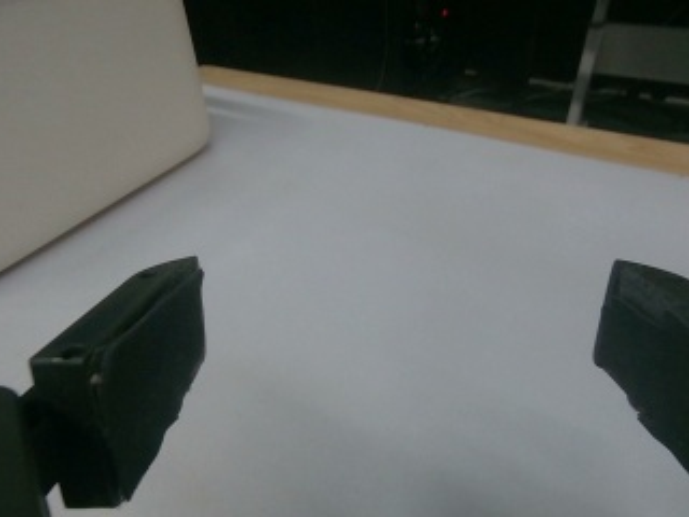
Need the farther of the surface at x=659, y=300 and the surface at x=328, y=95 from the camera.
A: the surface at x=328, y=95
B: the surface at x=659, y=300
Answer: A
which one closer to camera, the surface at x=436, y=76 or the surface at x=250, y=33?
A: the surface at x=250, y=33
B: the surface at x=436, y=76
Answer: A
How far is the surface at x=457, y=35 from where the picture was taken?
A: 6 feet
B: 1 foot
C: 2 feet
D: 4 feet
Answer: A
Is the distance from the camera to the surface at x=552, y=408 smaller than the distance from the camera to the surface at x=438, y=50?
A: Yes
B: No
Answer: A
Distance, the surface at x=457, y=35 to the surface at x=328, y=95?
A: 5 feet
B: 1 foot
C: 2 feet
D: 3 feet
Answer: A
